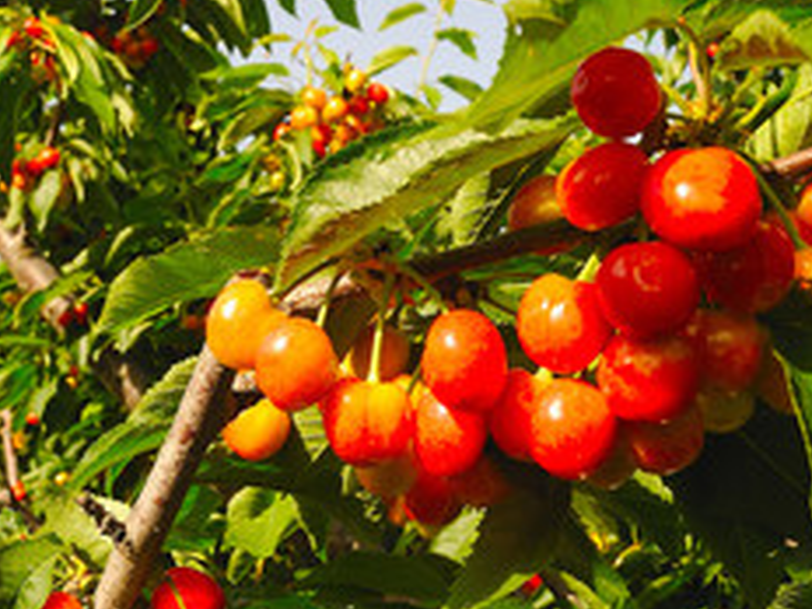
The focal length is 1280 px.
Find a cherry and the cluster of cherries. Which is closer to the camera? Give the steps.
Cherry: pixel (701, 197), depth ≈ 26.5 cm
Cluster of cherries: pixel (334, 113), depth ≈ 108.8 cm
Depths: 26.5 < 108.8
Closer to the camera: cherry
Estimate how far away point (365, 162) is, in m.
0.287
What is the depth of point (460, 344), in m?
0.303
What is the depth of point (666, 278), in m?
0.274
